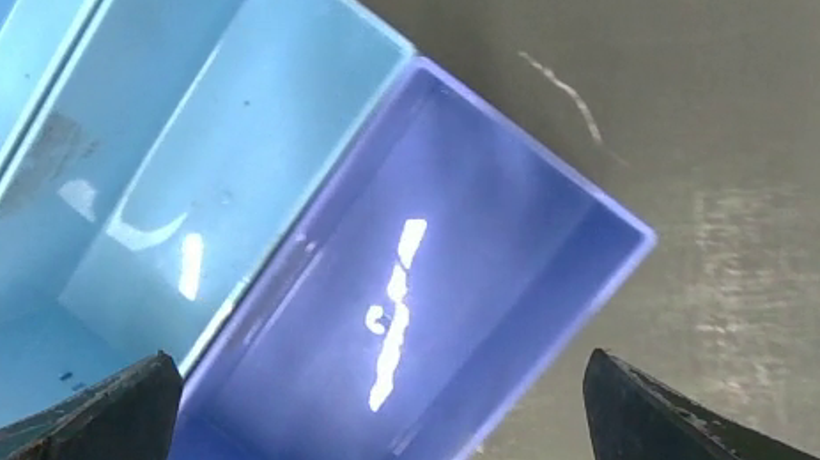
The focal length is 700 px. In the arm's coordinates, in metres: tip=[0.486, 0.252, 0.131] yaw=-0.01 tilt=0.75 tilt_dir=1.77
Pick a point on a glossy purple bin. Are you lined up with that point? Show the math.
Glossy purple bin: at (418, 358)
Where the gripper would land, going straight down: (438, 290)
Gap right in the picture: about -0.007 m
Gap up in the picture: about -0.026 m
Picture right, in the arm's axes = (cos(yaw), sin(yaw)) = (cos(-0.01), sin(-0.01)) = (1.000, -0.010)
Picture up, in the arm's axes = (-sin(yaw), cos(yaw)) = (0.010, 1.000)
Move = gap right * picture right + gap up * picture up = -0.007 * (1.000, -0.010) + (-0.026) * (0.010, 1.000) = (-0.007, -0.026) m
Goal = tip + move = (0.486, 0.252) + (-0.007, -0.026) = (0.479, 0.226) m
Length of the move = sqrt((-0.007)^2 + (-0.026)^2) = 0.027 m
Lined up (within 0.02 m)? 0.027 >= 0.02, so no
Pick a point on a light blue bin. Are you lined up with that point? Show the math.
Light blue bin: at (64, 147)
Where the gripper would land, going straight down: (438, 290)
Gap right in the picture: about -0.104 m
Gap up in the picture: about 0.049 m
Picture right, in the arm's axes = (cos(yaw), sin(yaw)) = (cos(-0.01), sin(-0.01)) = (1.000, -0.010)
Picture up, in the arm's axes = (-sin(yaw), cos(yaw)) = (0.010, 1.000)
Move = gap right * picture right + gap up * picture up = -0.104 * (1.000, -0.010) + 0.049 * (0.010, 1.000) = (-0.104, 0.050) m
Goal = tip + move = (0.486, 0.252) + (-0.104, 0.050) = (0.382, 0.302) m
Length of the move = sqrt((-0.104)^2 + 0.050^2) = 0.115 m
Lined up (within 0.02 m)? 0.115 >= 0.02, so no
